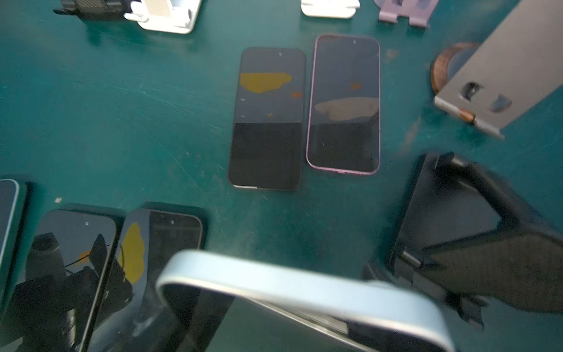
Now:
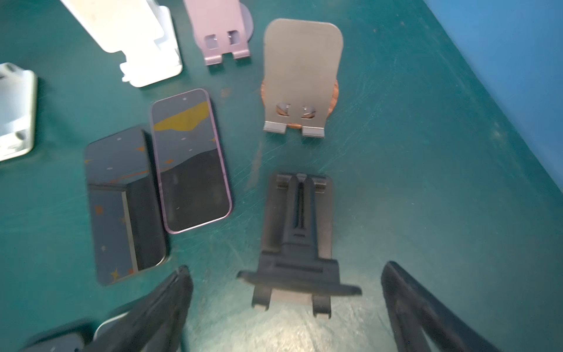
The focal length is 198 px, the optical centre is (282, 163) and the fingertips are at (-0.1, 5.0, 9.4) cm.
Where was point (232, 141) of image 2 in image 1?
[388, 104]
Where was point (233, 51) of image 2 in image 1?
[411, 17]
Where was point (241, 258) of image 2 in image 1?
[372, 223]
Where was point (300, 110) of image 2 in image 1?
[491, 98]
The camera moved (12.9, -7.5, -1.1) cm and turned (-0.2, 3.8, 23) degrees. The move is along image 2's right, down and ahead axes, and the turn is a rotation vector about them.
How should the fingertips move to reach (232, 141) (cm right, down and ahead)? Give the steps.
Match in image 1: (388, 104)
Lens distortion: small
Without the rotation = (388, 104) rotated by (0.2, -3.8, -23) degrees = (342, 72)
Disparity in x = 342 - 232 = 110 px
Pixels from centre = 342 - 282 = 60 px
Depth = (focal length * move right - pixels from centre * move ahead) / disparity = (198 * 12.9 - 60 * (-1.1)) / 110 = (2554.2 - (-66)) / 110 = 2620.2 / 110 = 23.8 cm
Right of the camera: about -5.9 cm
Down from the camera: about -2.4 cm
From the fingertips = (right, down, depth) - fingertips = (-5.9, -2.4, 23.8) - (-0.1, 5.0, 9.4) = (-5.8, -7.4, 14.4) cm
Between the fingers? no
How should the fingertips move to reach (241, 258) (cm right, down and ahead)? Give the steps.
Match in image 1: (372, 223)
Lens distortion: small
Without the rotation = (372, 223) rotated by (0.2, -3.8, -23) degrees = (372, 184)
Disparity in x = 372 - 241 = 131 px
Pixels from centre = 372 - 282 = 90 px
Depth = (focal length * move right - pixels from centre * move ahead) / disparity = (198 * 12.9 - 90 * (-1.1)) / 131 = (2554.2 - (-99)) / 131 = 2653.2 / 131 = 20.3 cm
Right of the camera: about -4.2 cm
Down from the camera: about 9.2 cm
From the fingertips = (right, down, depth) - fingertips = (-4.2, 9.2, 20.3) - (-0.1, 5.0, 9.4) = (-4.1, 4.2, 10.9) cm
Between the fingers? no
